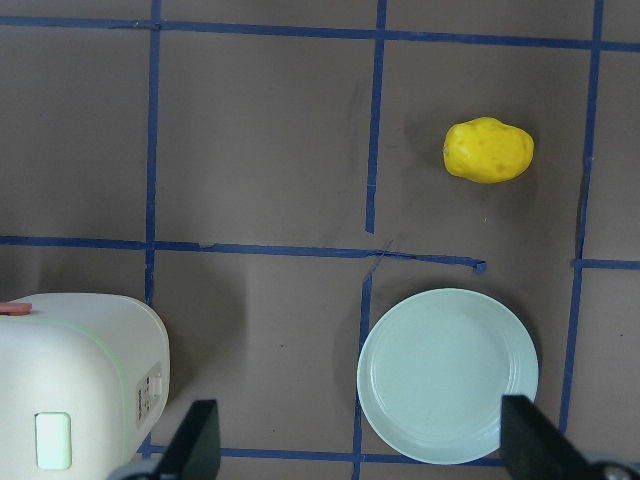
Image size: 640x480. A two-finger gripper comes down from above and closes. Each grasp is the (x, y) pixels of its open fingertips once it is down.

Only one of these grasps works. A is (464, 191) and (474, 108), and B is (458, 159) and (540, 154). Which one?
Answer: A

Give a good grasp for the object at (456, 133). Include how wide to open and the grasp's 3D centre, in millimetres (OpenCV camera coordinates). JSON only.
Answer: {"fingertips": [[478, 192], [490, 110]], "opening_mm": 87, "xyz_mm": [168, -91, 490]}

